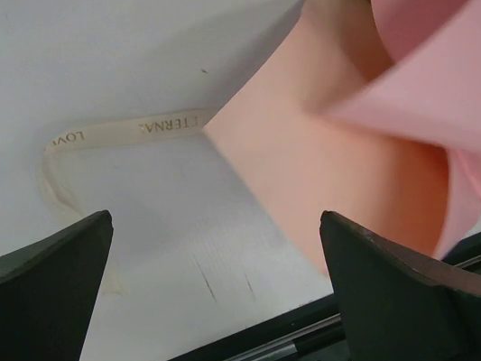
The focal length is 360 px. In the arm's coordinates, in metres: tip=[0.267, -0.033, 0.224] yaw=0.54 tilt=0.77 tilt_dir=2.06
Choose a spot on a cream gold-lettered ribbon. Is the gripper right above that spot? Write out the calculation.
Cream gold-lettered ribbon: pixel (185, 123)
Going straight down, the gripper lands at: (209, 170)
Error right in the picture ≈ -0.023 m
Error up in the picture ≈ 0.047 m
Picture right, in the arm's axes = (cos(yaw), sin(yaw)) = (cos(0.54), sin(0.54)) = (0.858, 0.514)
Picture up, in the arm's axes = (-sin(yaw), cos(yaw)) = (-0.514, 0.858)
Move = error right · picture right + error up · picture up = -0.023 · (0.858, 0.514) + 0.047 · (-0.514, 0.858) = (-0.044, 0.029) m
New position = tip + move = (0.267, -0.033) + (-0.044, 0.029) = (0.223, -0.004) m
Distance to move = √((-0.044)² + 0.029²) = 0.053 m
Lined up (within 0.02 m)? 0.053 ≥ 0.02, so no
